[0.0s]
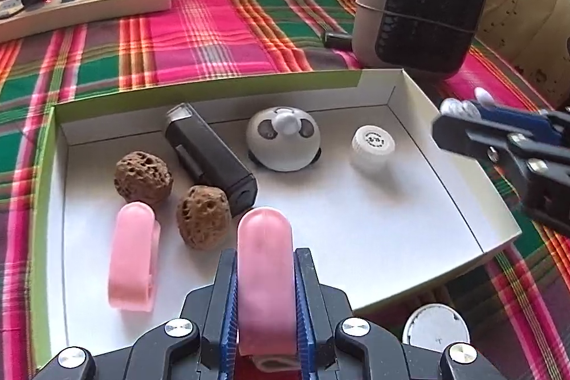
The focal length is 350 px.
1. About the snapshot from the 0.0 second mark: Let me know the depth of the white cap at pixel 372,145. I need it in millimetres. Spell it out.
Two hundred six millimetres
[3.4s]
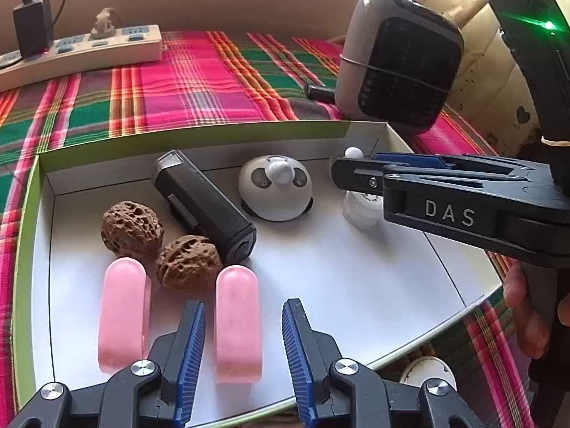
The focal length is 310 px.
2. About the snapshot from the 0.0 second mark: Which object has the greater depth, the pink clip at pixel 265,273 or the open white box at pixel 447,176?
The open white box
